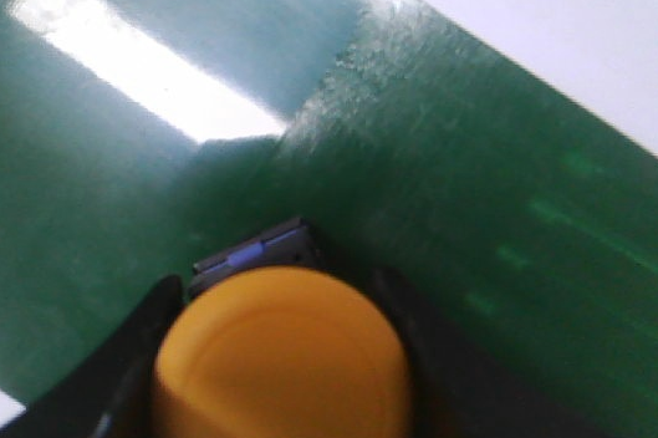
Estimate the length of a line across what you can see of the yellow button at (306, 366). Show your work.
True span: about 3.4 cm
Endpoints: (156, 366), (408, 366)
Span in pixels = 408 - 156 = 252 px
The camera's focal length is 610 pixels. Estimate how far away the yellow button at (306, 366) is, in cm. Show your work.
Distance from the camera = focal length * true span / span in pixels = 610 * 3.4 / 252 = 8.2 cm
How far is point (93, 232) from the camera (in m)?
0.160
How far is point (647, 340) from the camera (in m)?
0.160
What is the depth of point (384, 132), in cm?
16.0
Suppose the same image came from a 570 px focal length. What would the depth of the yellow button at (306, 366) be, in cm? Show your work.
Distance from the camera = focal length * true span / span in pixels = 570 * 3.4 / 252 = 7.7 cm
